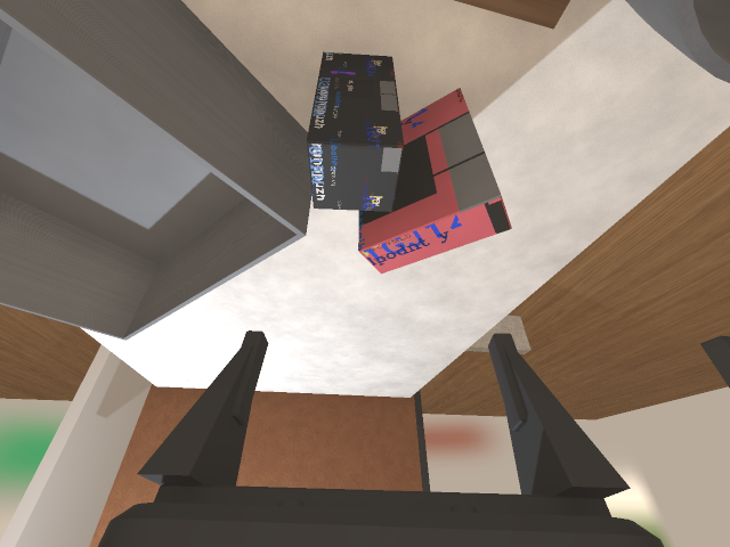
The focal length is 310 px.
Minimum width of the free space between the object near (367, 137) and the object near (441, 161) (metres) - 0.007 m
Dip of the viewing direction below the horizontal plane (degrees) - 35°
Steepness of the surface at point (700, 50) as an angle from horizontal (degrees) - 0°
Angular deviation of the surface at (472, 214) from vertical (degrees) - 89°
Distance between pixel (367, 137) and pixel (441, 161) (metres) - 0.058 m
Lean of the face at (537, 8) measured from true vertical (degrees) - 90°
